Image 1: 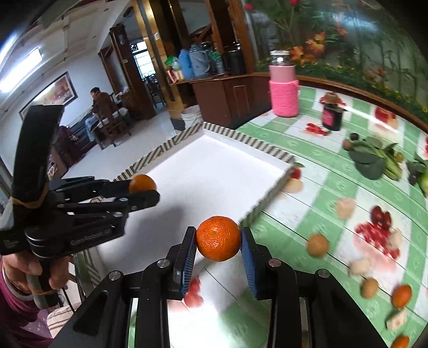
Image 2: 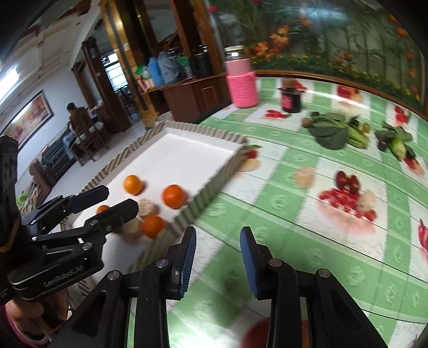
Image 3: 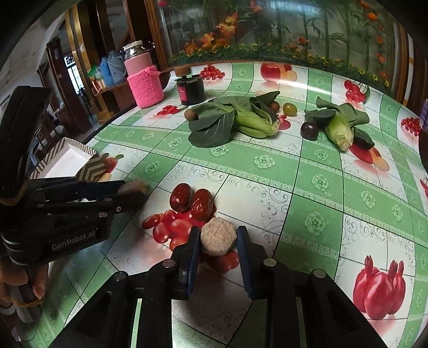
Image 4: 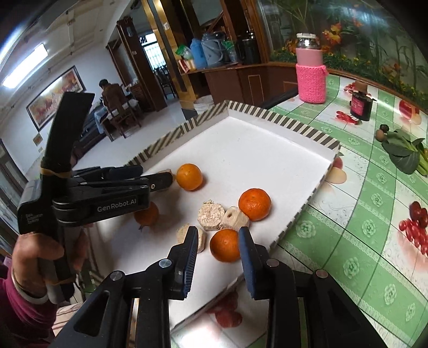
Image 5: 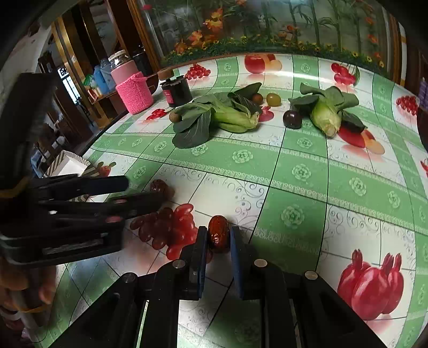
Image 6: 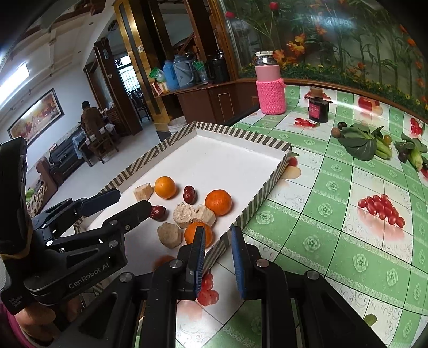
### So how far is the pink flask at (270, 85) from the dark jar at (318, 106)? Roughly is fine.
Approximately 133 millimetres

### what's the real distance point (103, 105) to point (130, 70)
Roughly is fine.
Approximately 1342 millimetres

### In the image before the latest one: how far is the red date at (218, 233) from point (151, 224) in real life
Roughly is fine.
Approximately 77 millimetres

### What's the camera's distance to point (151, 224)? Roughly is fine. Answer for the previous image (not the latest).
Approximately 152 millimetres

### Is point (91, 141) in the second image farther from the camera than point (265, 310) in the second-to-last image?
Yes

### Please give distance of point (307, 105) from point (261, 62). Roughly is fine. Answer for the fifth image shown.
Approximately 213 millimetres

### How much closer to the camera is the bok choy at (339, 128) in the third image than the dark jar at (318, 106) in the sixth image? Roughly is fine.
147 millimetres

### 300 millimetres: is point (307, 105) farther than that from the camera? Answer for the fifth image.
No

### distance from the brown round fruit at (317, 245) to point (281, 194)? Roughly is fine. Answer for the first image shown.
Approximately 98 millimetres

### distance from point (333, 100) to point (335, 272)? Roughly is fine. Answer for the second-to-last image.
Approximately 220 millimetres

